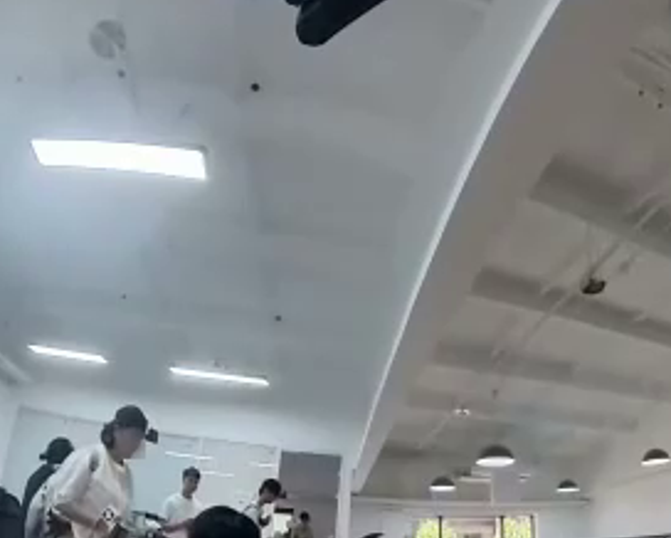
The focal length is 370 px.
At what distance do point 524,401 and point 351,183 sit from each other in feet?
15.314

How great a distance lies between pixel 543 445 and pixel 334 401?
13.453 feet

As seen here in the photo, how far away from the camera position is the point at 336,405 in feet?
18.397

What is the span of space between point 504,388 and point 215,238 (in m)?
4.505

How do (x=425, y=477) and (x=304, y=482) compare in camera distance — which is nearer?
(x=304, y=482)

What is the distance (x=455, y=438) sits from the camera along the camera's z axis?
20.261ft

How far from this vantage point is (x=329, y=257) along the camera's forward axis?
4.060 m

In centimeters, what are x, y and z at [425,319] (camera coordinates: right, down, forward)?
(41.5, 23.1, 179.1)

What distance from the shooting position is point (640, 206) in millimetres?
2492

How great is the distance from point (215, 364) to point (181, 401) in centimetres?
93.9

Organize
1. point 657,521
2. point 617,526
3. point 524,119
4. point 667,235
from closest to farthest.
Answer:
point 524,119, point 667,235, point 657,521, point 617,526

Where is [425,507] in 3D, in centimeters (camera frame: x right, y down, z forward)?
(125.9, 406.4, 558.5)

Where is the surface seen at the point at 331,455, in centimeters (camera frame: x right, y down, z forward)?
(-21.5, 262.3, 524.7)

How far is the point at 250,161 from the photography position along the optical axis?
3349mm

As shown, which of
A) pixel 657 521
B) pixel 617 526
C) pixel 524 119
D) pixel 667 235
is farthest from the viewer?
pixel 617 526

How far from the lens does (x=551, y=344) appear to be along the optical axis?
448.7 centimetres

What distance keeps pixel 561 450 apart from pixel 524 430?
0.889 metres

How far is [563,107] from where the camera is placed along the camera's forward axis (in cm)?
89.5

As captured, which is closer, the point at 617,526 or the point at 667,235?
the point at 667,235

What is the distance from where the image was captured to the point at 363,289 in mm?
4340

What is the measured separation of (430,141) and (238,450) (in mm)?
4658

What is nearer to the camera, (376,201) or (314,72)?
(314,72)

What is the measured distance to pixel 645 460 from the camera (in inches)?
158.53
